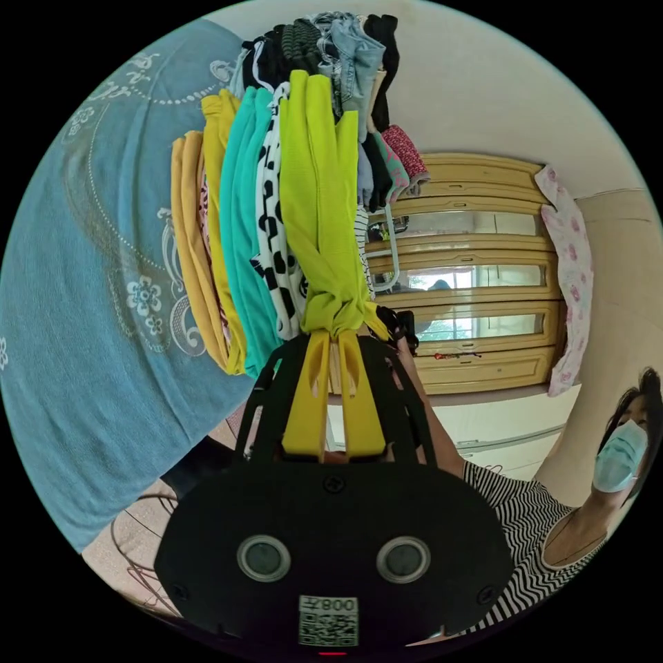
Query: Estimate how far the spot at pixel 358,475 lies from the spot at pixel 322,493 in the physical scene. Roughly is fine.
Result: 1 cm
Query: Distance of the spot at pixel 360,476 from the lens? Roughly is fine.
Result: Depth: 5 cm.
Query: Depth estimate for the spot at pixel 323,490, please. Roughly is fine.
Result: Somewhere near 4 cm.
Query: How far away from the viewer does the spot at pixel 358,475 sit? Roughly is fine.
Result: The camera is 5 cm from the spot at pixel 358,475.
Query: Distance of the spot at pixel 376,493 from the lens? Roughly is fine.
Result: Its depth is about 4 cm.
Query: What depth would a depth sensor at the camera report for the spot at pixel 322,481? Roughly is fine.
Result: 5 cm, roughly.
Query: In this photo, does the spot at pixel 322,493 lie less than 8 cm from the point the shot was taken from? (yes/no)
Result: Yes.
